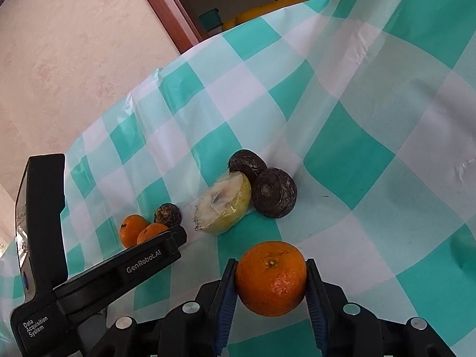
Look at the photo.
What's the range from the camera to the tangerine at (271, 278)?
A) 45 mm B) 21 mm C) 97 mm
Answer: C
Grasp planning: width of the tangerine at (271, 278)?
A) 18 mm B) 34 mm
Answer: B
